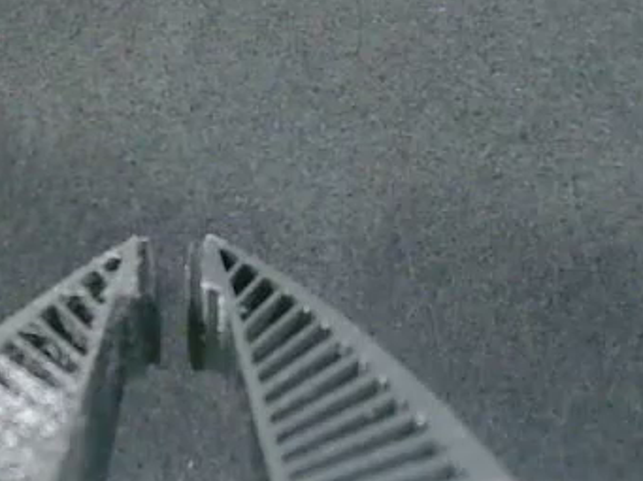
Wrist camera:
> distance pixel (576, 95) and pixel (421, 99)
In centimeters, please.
That's roughly 3.2 centimeters.
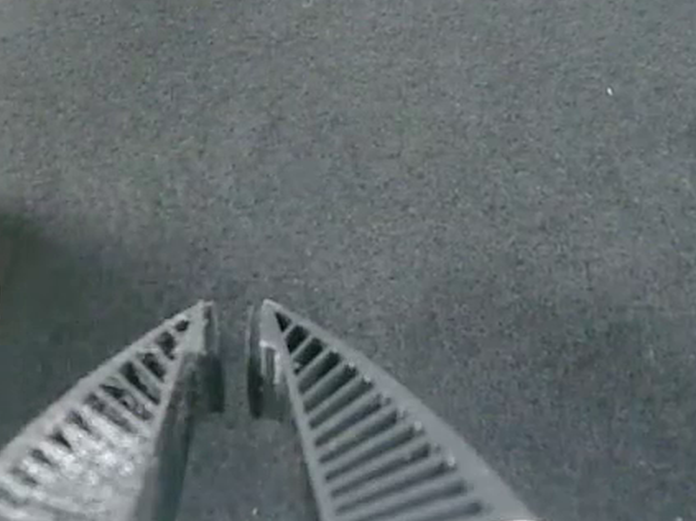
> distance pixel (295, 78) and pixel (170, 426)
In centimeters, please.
That's roughly 14.2 centimeters.
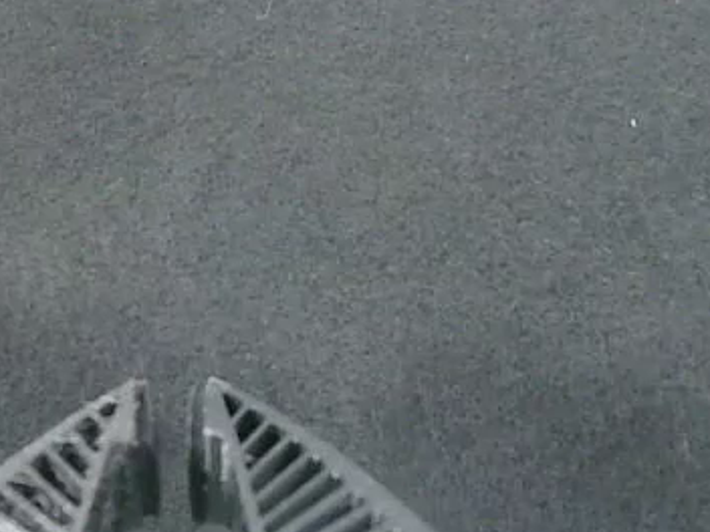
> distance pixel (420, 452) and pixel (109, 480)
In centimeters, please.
That's roughly 8.0 centimeters.
